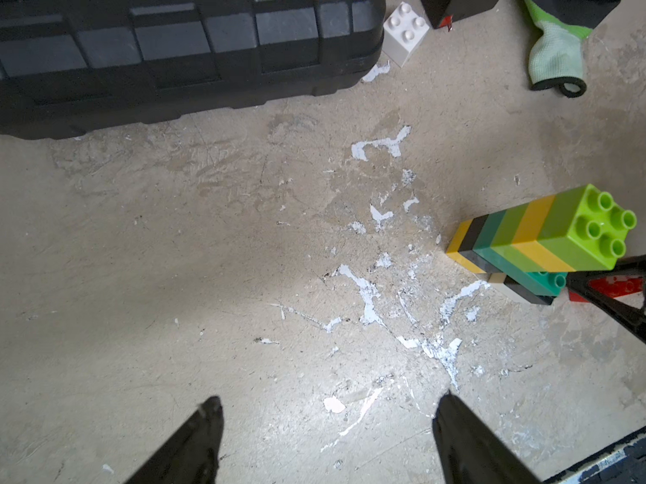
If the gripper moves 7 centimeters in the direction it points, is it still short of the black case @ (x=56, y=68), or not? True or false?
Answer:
true
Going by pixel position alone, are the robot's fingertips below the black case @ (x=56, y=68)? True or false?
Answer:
true
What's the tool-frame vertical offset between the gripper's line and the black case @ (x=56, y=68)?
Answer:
up by 10.1 centimeters
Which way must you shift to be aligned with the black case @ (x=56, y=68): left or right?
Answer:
left
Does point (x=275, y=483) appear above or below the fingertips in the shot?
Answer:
below
